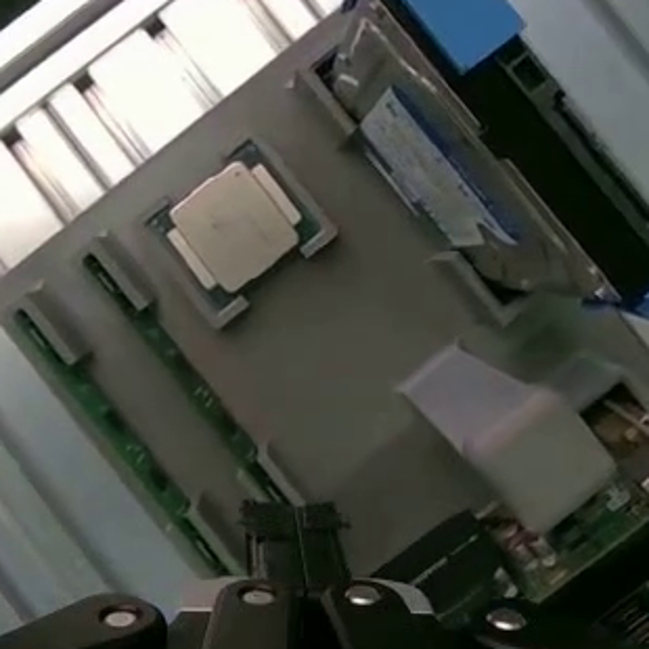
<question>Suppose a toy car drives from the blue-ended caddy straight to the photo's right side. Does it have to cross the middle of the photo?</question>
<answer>no</answer>
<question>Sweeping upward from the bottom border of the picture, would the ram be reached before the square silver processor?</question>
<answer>yes</answer>
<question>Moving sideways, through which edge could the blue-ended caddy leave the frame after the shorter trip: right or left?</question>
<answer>right</answer>
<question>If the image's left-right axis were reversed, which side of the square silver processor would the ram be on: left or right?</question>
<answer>right</answer>
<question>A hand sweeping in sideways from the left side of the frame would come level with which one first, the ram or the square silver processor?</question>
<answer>the ram</answer>
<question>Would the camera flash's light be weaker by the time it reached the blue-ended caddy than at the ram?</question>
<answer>no</answer>
